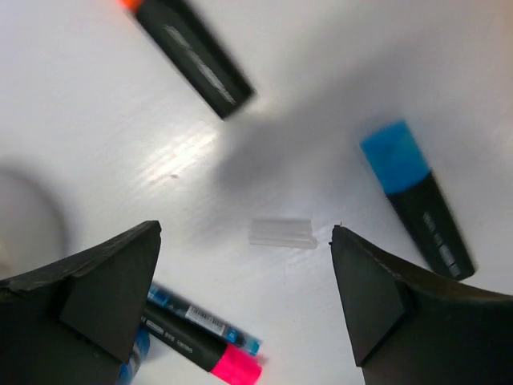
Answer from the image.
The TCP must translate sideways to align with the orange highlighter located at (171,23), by 3.7 cm left.
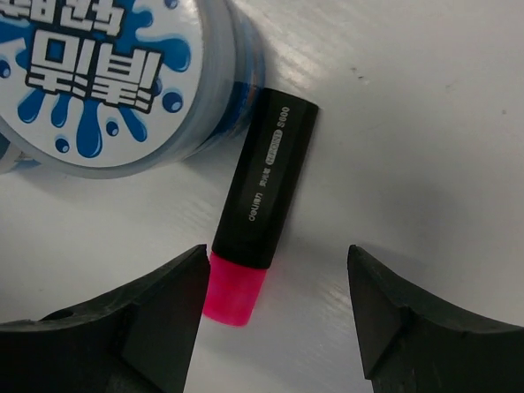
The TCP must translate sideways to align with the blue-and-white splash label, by 3.8 cm left.
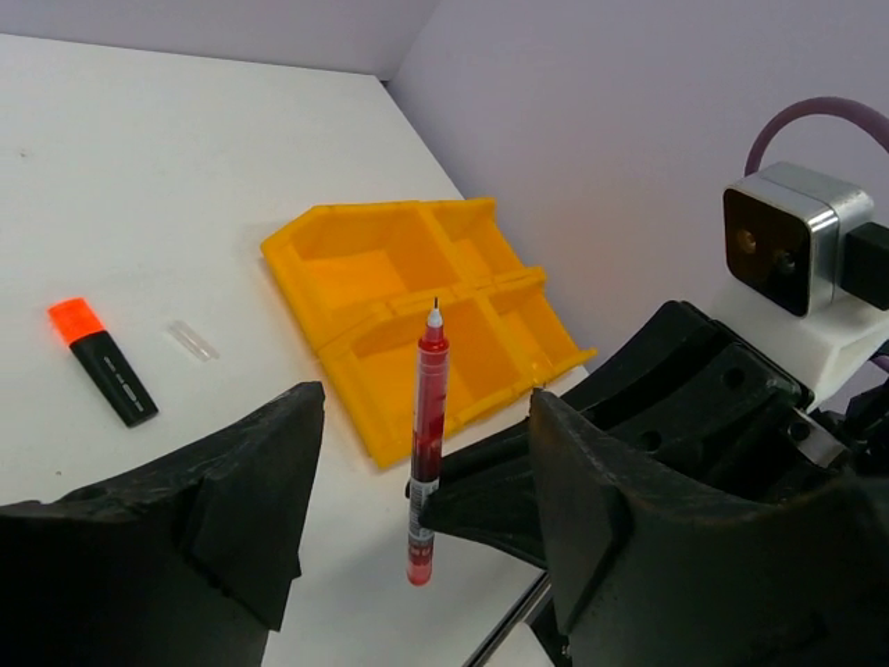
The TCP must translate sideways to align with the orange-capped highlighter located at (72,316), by 26.5 cm left.
